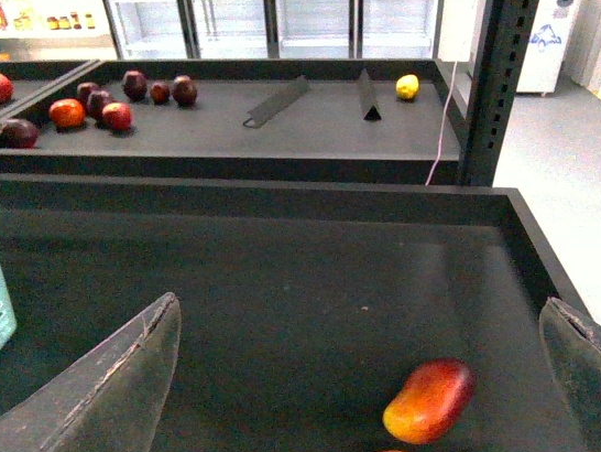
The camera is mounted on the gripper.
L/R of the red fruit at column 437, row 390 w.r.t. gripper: Right
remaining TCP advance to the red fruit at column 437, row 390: 23.6 centimetres
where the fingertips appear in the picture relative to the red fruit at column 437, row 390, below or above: Above
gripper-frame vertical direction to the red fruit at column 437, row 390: Down
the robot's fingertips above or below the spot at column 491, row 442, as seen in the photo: Above
